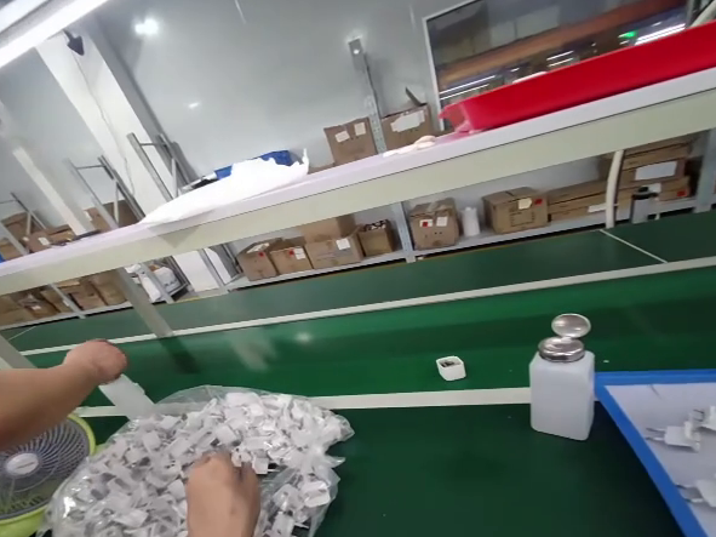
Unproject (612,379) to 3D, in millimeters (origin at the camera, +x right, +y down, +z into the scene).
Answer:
(341, 204, 553)

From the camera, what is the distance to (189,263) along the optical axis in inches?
165.61

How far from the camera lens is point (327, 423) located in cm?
51.8

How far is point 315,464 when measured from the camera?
0.441 metres

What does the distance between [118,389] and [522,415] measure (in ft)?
2.192

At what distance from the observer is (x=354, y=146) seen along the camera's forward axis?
303.1cm

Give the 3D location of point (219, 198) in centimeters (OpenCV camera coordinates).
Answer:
(-19.0, -12.2, 52.0)

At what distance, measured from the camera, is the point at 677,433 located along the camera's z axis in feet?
1.423

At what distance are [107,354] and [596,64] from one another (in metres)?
0.716

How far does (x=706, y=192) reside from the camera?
10.344ft

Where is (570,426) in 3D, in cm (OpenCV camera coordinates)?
(24.8, 24.9, 45.7)

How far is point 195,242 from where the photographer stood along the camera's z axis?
0.525 m

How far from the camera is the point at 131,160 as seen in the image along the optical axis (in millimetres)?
3373

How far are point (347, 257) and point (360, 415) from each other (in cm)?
303.6

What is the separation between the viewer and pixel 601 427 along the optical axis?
47.6cm
